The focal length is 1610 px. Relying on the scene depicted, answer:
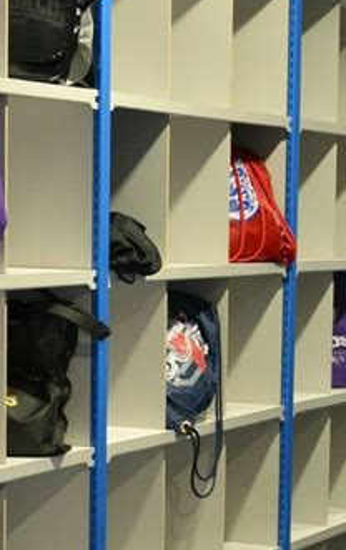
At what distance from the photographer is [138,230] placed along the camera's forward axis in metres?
3.93

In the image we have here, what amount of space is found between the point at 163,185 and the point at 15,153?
1.42ft

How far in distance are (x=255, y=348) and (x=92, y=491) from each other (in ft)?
3.53

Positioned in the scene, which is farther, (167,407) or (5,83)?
(167,407)

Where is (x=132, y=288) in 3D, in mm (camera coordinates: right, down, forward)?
(-104, 34, 4106)

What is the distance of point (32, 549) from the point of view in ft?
12.5

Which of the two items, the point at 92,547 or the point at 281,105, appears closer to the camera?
the point at 92,547

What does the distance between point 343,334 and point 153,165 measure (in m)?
1.42

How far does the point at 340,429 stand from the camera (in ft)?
17.9

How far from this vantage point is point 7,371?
365 cm

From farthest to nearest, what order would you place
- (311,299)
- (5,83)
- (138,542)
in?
(311,299)
(138,542)
(5,83)

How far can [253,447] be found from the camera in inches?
187

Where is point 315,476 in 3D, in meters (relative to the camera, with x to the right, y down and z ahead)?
(0.45, 0.63, 5.04)

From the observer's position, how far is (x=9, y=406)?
359cm

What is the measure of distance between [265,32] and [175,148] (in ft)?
1.65

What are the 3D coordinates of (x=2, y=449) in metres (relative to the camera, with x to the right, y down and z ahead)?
(-0.37, 0.38, 3.44)

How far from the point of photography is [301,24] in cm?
482

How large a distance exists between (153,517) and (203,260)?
0.73 m

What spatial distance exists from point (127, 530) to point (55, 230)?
85cm

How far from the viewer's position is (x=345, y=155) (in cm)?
541

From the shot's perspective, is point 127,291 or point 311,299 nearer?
point 127,291

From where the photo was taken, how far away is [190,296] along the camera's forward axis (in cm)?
443

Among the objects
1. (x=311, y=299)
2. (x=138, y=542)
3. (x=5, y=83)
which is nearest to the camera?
(x=5, y=83)
